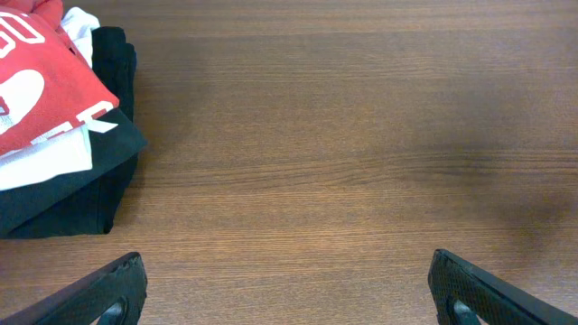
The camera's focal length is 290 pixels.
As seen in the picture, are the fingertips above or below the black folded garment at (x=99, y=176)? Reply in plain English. In the picture, the fingertips are below the black folded garment at (x=99, y=176).
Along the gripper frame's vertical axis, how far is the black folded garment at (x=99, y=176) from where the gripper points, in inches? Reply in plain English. It's 2.9 inches down in the gripper's frame.
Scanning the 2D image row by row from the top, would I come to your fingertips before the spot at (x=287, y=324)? Yes.
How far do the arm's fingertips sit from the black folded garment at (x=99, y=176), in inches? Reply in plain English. 11.2 inches.
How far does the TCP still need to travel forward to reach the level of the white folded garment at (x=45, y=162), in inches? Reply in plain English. Still 6.6 inches.
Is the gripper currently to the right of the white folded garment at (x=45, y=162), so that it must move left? yes
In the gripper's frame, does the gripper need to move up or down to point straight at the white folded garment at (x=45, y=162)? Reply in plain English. Move the gripper down.
